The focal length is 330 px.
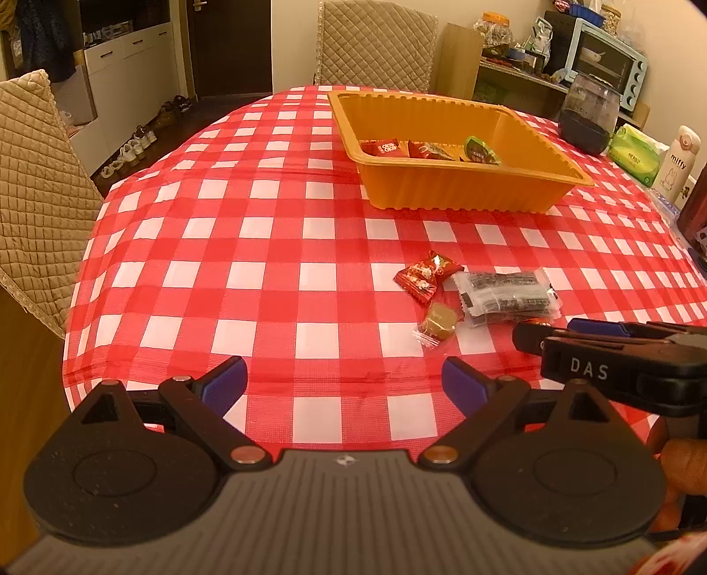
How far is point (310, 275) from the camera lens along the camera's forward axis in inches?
9.87

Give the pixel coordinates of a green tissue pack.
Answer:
[636,152]

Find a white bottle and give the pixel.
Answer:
(676, 163)

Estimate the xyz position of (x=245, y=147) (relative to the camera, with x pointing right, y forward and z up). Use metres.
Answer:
(-0.129, 0.387, 0.170)

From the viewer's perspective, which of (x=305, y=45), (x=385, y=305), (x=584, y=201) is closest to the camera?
(x=385, y=305)

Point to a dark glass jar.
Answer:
[587, 115]

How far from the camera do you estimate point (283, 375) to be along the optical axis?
0.20 m

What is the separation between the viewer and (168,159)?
369 mm

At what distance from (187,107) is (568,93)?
2933 mm

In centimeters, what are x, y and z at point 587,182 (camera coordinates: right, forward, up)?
(26.0, 27.2, 10.4)

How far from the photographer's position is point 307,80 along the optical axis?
126.6 cm

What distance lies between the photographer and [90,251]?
284mm

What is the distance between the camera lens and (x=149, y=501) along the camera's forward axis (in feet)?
0.13

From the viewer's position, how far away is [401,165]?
0.799 feet

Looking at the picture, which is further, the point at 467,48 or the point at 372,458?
the point at 467,48

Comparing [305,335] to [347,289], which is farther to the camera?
[347,289]

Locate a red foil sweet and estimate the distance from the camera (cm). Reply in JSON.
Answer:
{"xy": [424, 274], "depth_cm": 23.9}

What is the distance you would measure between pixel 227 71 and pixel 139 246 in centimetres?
310.5

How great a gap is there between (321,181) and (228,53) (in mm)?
3034

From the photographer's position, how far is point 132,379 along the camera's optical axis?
0.18 meters

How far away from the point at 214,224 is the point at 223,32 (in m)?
3.07

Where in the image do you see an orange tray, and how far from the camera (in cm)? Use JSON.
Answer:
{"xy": [464, 194], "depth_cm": 29.5}
